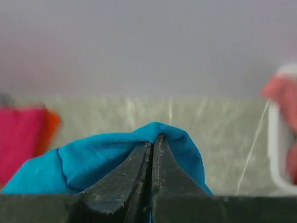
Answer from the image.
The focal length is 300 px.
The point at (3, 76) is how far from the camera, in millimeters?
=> 895 mm
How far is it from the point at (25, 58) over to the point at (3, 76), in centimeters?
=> 16.0 cm
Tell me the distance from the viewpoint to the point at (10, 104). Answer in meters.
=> 0.977 m
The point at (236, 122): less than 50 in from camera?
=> yes
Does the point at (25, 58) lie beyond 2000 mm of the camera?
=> no
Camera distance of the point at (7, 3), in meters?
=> 0.629 m
